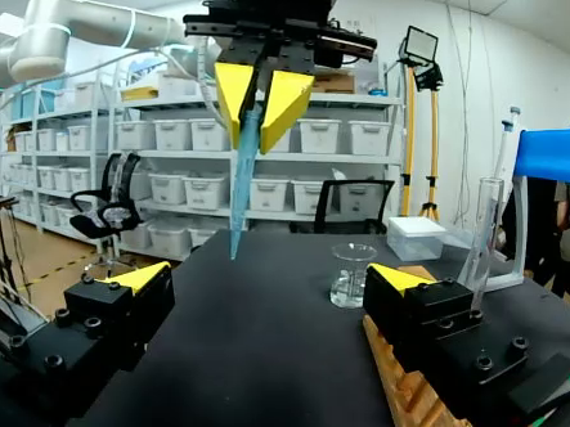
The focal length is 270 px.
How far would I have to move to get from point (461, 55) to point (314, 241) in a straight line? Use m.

Approximately 2.63 m

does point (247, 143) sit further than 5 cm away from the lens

Yes

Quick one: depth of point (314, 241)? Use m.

Approximately 0.68 m

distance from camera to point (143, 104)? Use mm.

Approximately 1851 mm

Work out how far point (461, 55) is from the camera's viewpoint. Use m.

Approximately 1.93 m

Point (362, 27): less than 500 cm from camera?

Yes

